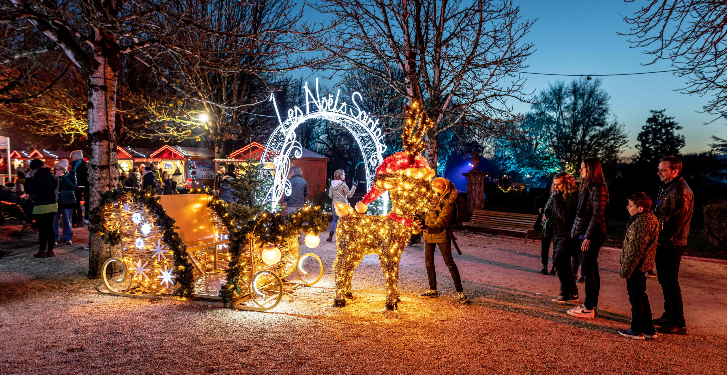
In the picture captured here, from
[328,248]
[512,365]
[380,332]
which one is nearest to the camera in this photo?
[512,365]

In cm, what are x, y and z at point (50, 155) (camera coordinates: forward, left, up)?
(2283, 1966, 204)

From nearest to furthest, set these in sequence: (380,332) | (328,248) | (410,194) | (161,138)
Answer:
(380,332), (410,194), (328,248), (161,138)

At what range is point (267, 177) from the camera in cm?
975

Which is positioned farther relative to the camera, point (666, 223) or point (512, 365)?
point (666, 223)

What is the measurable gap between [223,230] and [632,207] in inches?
214

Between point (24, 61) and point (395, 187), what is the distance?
415 inches

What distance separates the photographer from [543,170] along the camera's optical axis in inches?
1265

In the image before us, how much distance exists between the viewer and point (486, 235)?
1092 centimetres

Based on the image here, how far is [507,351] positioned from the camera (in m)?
3.53

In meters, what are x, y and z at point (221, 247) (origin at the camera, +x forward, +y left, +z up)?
(5.68, 2.23, -0.94)

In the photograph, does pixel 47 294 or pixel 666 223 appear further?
pixel 47 294

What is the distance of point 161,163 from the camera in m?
19.2

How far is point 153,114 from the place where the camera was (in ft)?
52.0

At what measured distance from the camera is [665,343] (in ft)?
12.4

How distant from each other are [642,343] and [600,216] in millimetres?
1405

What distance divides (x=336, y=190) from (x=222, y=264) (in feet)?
13.1

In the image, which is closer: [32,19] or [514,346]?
[514,346]

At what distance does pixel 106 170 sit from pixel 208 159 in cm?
1632

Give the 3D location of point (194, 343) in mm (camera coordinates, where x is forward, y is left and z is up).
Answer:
(3518, 1643, -1517)

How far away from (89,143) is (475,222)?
987cm

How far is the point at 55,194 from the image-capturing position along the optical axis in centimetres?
696

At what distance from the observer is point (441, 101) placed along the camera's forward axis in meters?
10.7
